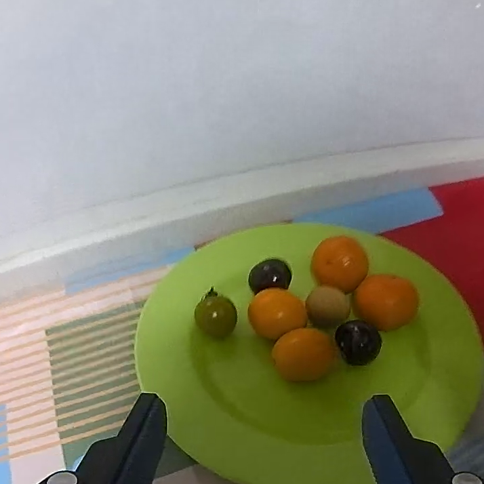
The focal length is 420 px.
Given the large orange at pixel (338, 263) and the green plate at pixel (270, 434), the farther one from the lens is the large orange.
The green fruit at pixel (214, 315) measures 0.027 m across.
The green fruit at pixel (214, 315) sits 0.251 m from the camera.
